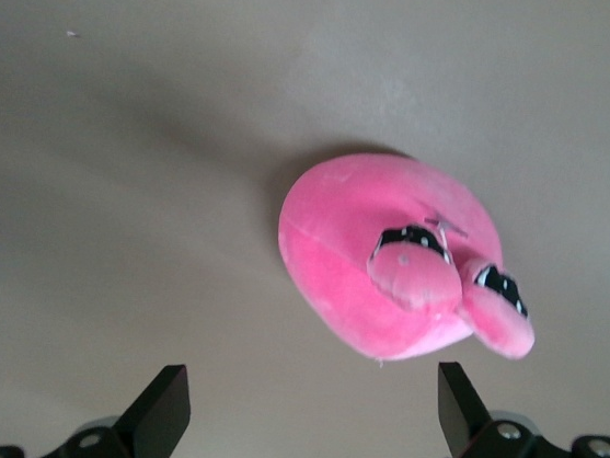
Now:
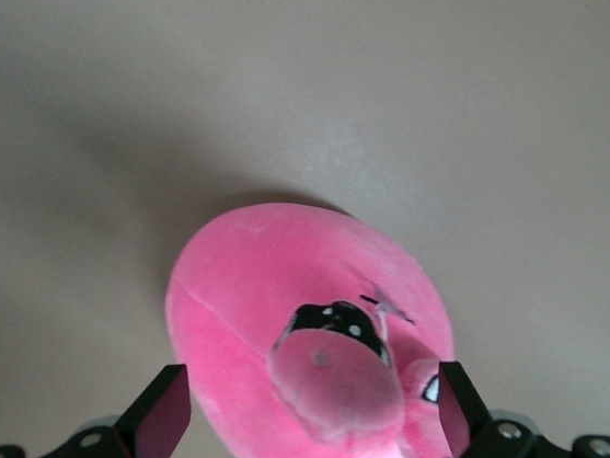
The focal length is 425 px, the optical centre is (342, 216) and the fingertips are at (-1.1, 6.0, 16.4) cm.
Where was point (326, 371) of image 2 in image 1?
[408, 267]
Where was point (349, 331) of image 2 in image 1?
[421, 242]
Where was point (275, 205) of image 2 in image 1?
[351, 156]
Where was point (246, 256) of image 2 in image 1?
[338, 199]
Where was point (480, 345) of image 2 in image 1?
[528, 252]
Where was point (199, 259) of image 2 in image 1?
[302, 204]
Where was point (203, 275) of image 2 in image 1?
[307, 216]
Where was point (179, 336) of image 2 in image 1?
[294, 262]
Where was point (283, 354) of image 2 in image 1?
[378, 261]
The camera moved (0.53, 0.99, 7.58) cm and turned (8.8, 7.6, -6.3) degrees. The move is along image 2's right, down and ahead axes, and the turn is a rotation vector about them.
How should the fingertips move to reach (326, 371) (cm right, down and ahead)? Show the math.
In image 1: (408, 267)
Lens distortion: small
With the camera's turn undone = (408, 267) rotated by (-8.8, -7.6, 6.3) degrees = (343, 338)
Shift in y = 338 − 371 = -33 px
Pixels from centre = 338 − 216 = 122 px
Depth = (focal length × move down − pixels from centre × move ahead) / shift = (425 × 0.99 − 122 × 7.58) / (-33) = (420.75 − 924.76) / (-33) = -504.01 / (-33) = 15.3 cm
Right of the camera = (x − centre x) × depth / focal length = (326 − 342) × 15.3 / 425 = -0.6 cm
Down from the camera = (y − centre y) × depth / focal length = (371 − 216) × 15.3 / 425 = 5.6 cm
Offset = (right, down, depth) − fingertips = (-0.6, 5.6, 15.3) − (-1.1, 6.0, 16.4) = (0.5, -0.4, -1.1) cm
Between the fingers? yes
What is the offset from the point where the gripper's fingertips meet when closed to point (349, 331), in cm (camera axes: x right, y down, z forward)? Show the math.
In image 1: (421, 242)
Lens distortion: small
With the camera's turn undone = (421, 242) rotated by (-8.8, -7.6, 6.3) degrees = (358, 313)
Shift in y = 313 − 331 = -18 px
Pixels from centre = 313 − 216 = 97 px
Depth = (focal length × move down − pixels from centre × move ahead) / shift = (425 × 0.99 − 97 × 7.58) / (-18) = (420.75 − 735.26) / (-18) = -314.51 / (-18) = 17.5 cm
Right of the camera = (x − centre x) × depth / focal length = (349 − 342) × 17.5 / 425 = 0.3 cm
Down from the camera = (y − centre y) × depth / focal length = (331 − 216) × 17.5 / 425 = 4.7 cm
Offset = (right, down, depth) − fingertips = (0.3, 4.7, 17.5) − (-1.1, 6.0, 16.4) = (1.4, -1.3, 1.1) cm
Between the fingers? maybe
